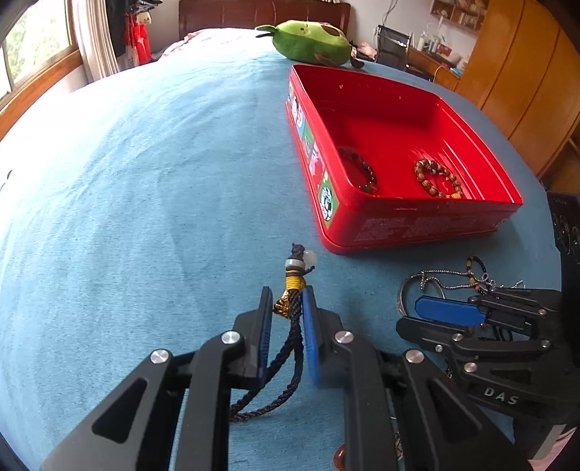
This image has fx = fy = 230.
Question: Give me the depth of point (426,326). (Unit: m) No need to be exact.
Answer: Maybe 0.12 m.

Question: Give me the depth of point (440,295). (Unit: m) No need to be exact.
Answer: Maybe 0.17 m.

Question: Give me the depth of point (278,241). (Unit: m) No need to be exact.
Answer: Maybe 0.18 m.

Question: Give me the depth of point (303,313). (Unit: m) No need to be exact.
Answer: Maybe 0.11 m.

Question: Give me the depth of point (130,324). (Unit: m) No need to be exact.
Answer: Maybe 0.13 m.

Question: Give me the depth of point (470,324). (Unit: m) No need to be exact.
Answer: Maybe 0.12 m.

